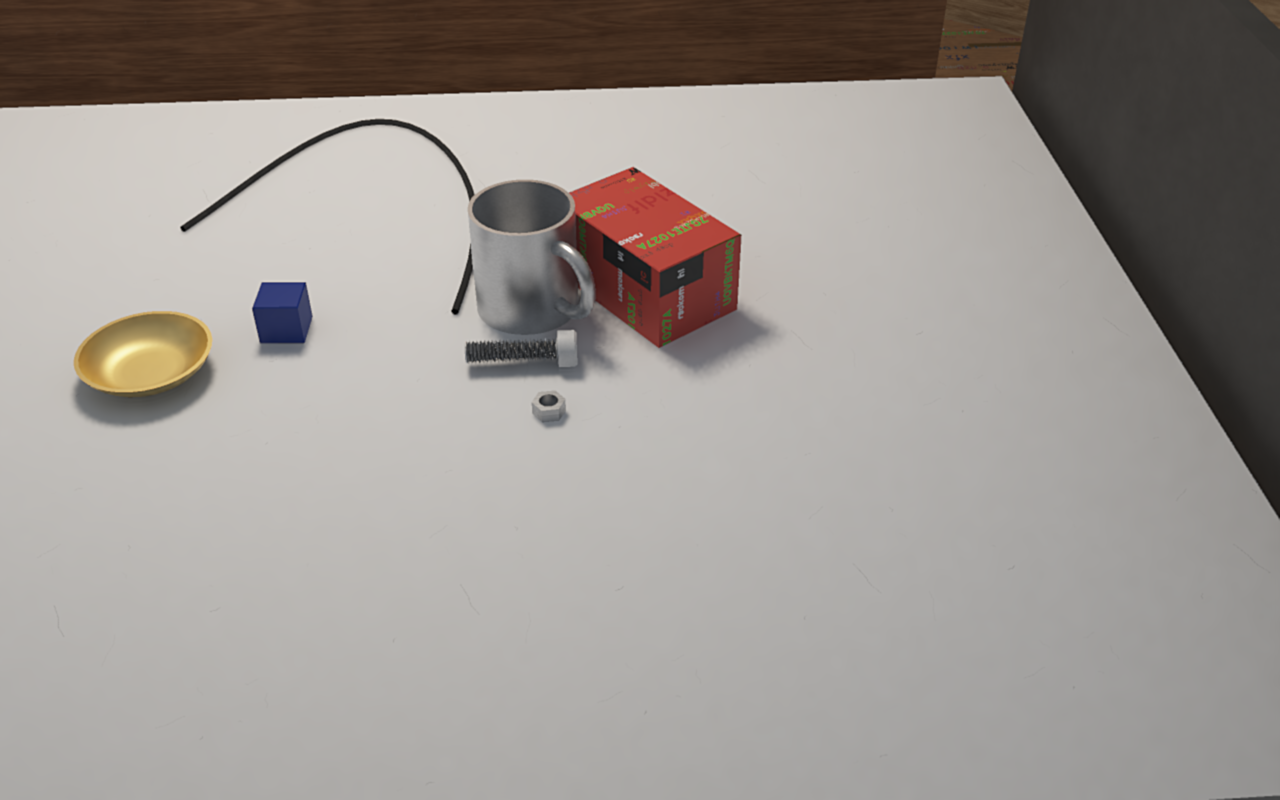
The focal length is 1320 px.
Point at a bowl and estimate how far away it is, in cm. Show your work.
Position in the image: (143, 353)
Edge pixels: (74, 368), (211, 340)
Apparent span = sqrt((211 - 74)^2 + (368 - 340)^2) = 140 px
Actual span ≈ 8.9 cm
Distance = focal length * actual span / apparent span = 1320 * 8.9 / 140 = 83.9 cm
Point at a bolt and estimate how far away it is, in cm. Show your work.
Position in the image: (526, 350)
Edge pixels: (465, 348), (576, 348)
Apparent span = 576 - 465 = 111 px
Actual span ≈ 7.5 cm
Distance = focal length * actual span / apparent span = 1320 * 7.5 / 111 = 89.2 cm
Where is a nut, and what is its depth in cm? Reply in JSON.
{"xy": [551, 401], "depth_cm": 86.6}
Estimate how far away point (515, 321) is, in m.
0.922
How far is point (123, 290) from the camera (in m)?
0.971
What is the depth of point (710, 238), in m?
0.906
